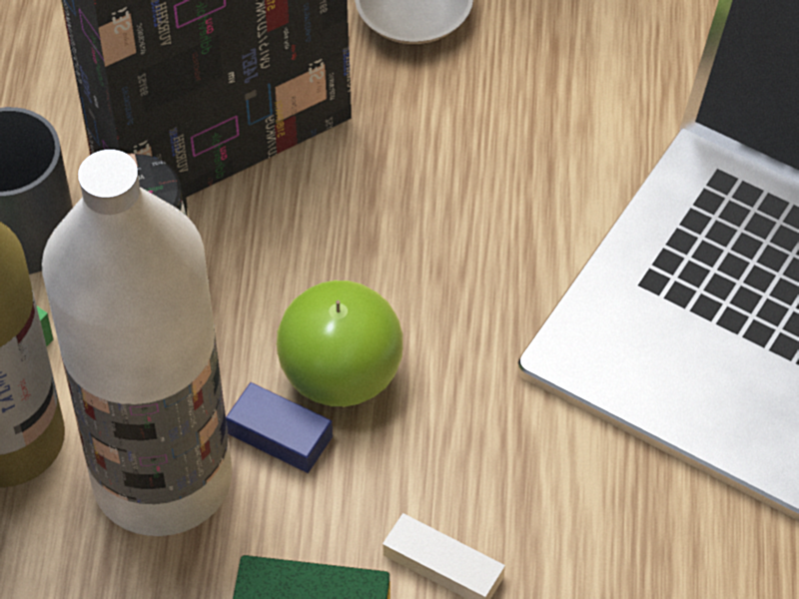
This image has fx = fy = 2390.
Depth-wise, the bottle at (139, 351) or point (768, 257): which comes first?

bottle at (139, 351)

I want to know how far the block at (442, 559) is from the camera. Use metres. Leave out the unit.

1.43

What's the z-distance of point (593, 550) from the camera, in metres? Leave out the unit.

1.45

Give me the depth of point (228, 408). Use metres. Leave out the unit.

1.51

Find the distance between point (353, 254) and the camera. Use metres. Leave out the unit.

1.58

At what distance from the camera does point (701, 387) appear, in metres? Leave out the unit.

1.50

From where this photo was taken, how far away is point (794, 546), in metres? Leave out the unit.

1.45

